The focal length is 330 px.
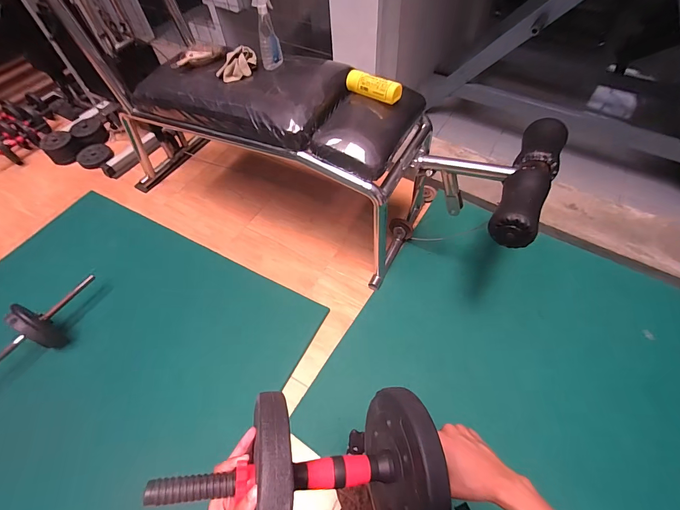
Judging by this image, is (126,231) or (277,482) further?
(126,231)

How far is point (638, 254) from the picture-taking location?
142.4 centimetres

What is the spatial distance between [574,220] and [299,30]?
2.175 m

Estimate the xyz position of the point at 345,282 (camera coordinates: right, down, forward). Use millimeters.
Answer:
(25, 124, 1504)

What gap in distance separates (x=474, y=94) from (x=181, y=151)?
6.187 ft

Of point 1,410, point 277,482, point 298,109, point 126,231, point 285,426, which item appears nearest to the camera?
point 277,482

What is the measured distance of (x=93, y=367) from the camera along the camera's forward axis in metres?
1.369

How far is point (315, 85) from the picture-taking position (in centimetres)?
117.0

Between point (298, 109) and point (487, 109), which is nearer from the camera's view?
point (298, 109)

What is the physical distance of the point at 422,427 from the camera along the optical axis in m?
0.358

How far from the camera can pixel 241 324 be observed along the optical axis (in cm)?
142.8

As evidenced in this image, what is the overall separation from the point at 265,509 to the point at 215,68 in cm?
142.2

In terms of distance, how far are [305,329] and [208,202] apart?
94.6cm

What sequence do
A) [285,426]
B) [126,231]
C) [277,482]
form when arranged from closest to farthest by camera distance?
1. [277,482]
2. [285,426]
3. [126,231]

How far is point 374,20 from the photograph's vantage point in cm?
162.6

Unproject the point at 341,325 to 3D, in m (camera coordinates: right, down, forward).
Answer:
(0.007, 0.295, 1.386)

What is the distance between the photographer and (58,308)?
137.9cm

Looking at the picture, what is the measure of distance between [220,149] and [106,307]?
1064 millimetres

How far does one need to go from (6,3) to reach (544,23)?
9.452 ft

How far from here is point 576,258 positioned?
153.8 centimetres

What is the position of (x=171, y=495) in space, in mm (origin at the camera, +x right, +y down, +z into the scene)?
(-169, 241, 331)

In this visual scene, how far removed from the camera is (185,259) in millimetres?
1579

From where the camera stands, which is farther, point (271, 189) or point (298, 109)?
point (271, 189)
